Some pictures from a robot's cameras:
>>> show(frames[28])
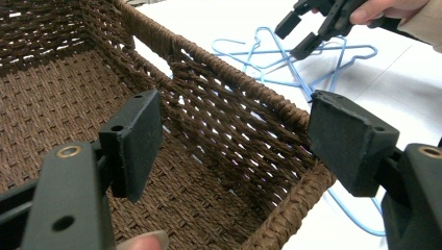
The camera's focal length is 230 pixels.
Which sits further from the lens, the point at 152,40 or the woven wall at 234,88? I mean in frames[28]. point at 152,40
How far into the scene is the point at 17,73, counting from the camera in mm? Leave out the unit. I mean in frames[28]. 293
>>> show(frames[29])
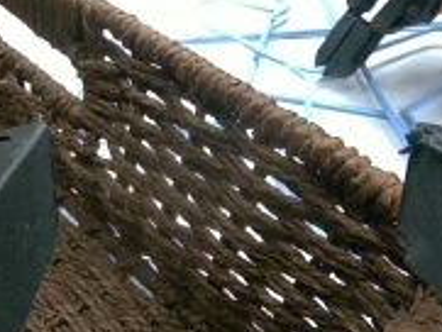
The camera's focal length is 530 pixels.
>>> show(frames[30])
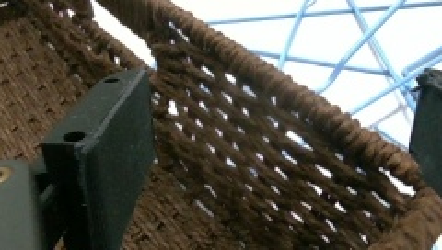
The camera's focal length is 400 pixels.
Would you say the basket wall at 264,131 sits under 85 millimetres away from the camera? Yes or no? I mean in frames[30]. No
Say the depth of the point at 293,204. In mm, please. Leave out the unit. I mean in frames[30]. 169
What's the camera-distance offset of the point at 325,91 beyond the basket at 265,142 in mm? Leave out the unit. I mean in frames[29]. 210
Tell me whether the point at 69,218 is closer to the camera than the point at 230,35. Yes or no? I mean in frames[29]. Yes
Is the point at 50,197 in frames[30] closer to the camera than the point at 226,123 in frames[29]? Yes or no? Yes
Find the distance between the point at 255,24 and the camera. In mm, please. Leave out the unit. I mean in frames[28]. 467
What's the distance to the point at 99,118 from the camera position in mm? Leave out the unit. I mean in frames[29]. 205
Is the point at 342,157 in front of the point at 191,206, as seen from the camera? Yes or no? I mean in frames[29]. Yes
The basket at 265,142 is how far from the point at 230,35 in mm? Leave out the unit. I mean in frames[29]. 261
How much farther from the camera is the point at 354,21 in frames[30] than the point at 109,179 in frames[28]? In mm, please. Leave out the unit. 308
